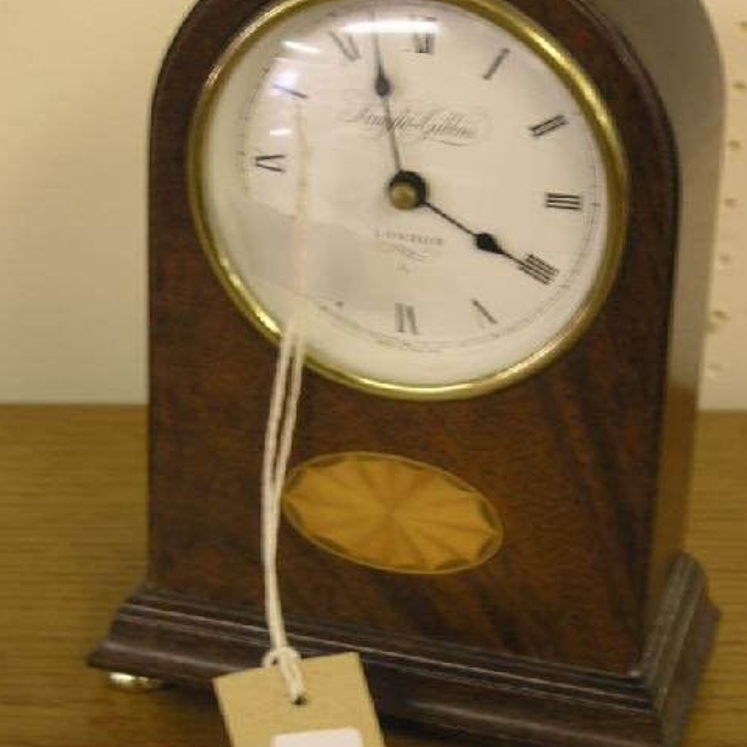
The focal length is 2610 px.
Q: Tell me how far into the scene the clock plinth base located at (456, 672) sits, measured from the camera.
a. 218cm b. 120cm c. 395cm d. 66cm
A: d.
Q: How far apart are the white enamel dial located at (410, 183) and the brass bezel located at (518, 31) in real space, point to point?
a. 3cm b. 5cm c. 9cm
A: b.
Q: How far back from the lens is the brass bezel located at (518, 31)?
a. 61cm b. 40cm c. 27cm d. 92cm
A: a.
Q: depth from camera for the spot at (7, 629)
a. 36cm b. 71cm
A: b.
Q: Depth to the white enamel dial located at (410, 183), please.
a. 43cm b. 29cm c. 63cm
A: c.
Q: Could you estimate how far the wooden clock case located at (529, 442) is from the camera?
a. 96cm b. 64cm c. 144cm
A: b.
Q: distance from camera to the spot at (39, 584)?
a. 73cm b. 20cm c. 10cm d. 38cm
A: a.
Q: What's the spatial distance between the wooden clock case located at (529, 442) and the clock plinth base located at (456, 672)?
a. 3cm b. 10cm c. 7cm d. 4cm
A: c.
